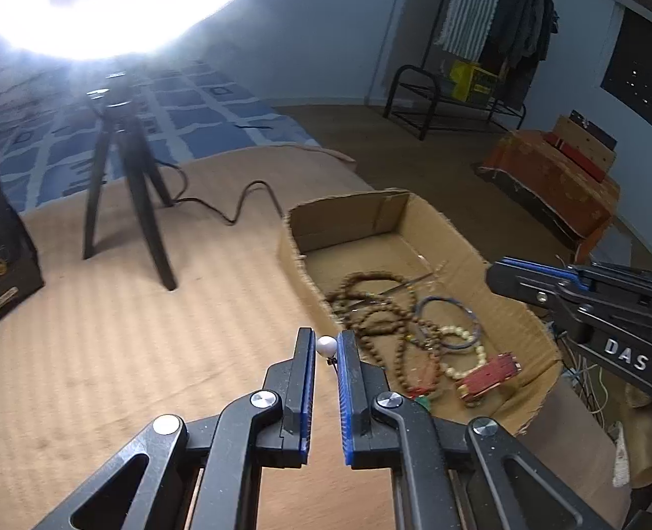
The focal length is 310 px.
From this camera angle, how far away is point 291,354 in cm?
25.3

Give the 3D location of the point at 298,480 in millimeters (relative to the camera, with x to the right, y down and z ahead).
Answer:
(-19, 152, 181)

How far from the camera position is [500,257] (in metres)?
0.98

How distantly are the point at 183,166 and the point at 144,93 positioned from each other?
1.744ft

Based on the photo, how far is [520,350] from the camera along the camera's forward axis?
260 millimetres

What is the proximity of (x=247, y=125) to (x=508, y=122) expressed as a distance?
2939 millimetres

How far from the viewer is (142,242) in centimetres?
30.6

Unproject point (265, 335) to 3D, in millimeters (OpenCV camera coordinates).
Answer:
(-52, 61, 261)

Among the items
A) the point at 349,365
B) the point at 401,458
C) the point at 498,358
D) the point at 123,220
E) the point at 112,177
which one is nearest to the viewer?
the point at 401,458

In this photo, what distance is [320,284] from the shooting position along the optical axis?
301 mm

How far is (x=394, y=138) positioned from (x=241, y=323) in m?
1.52

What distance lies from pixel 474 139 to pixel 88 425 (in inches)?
92.99

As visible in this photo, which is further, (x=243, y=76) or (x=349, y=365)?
(x=243, y=76)

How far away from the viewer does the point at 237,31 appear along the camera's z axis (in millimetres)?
1160

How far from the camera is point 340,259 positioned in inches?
13.00

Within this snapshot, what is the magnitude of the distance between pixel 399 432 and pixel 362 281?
0.24 metres

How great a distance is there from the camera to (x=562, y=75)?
1.79 meters

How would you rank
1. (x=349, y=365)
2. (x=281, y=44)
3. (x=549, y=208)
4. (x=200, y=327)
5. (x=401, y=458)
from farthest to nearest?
(x=281, y=44), (x=549, y=208), (x=200, y=327), (x=349, y=365), (x=401, y=458)

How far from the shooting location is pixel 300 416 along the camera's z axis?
7.7cm

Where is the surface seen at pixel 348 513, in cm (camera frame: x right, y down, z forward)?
(1.6, 17.4, 16.8)

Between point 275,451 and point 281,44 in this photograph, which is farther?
point 281,44

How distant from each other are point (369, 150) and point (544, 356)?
128.8 cm

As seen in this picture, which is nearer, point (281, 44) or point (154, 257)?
point (154, 257)
